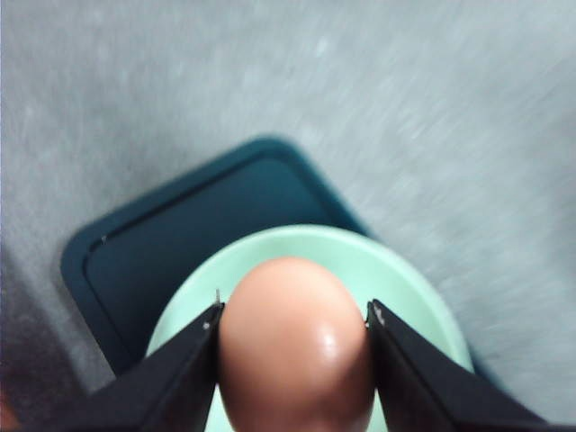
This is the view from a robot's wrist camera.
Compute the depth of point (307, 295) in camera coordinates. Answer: 0.108 meters.
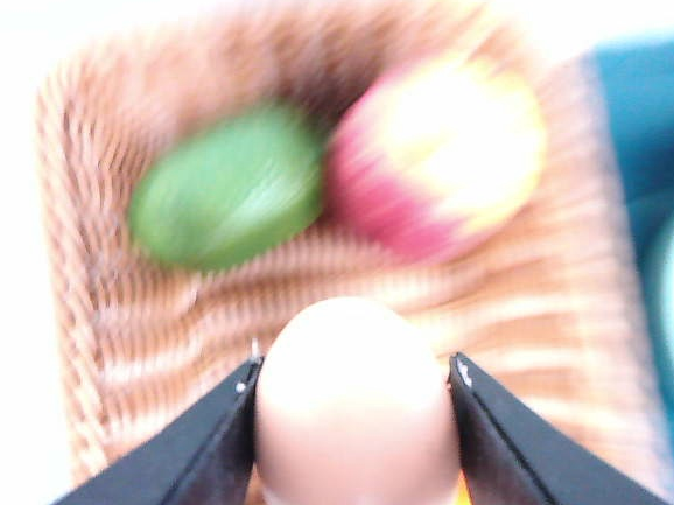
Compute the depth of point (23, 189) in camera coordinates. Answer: 0.265 meters.
